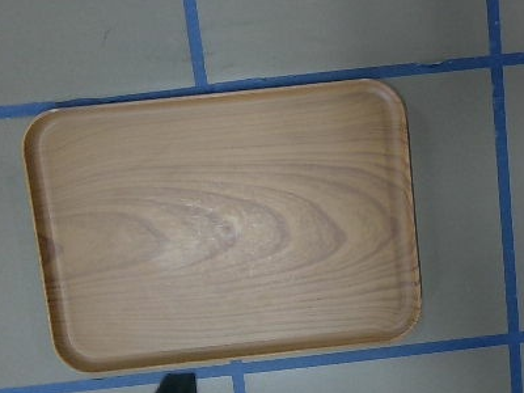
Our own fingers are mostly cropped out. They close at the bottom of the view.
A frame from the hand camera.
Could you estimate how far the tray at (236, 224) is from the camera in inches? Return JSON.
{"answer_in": 20.2}
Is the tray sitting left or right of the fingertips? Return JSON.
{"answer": "left"}
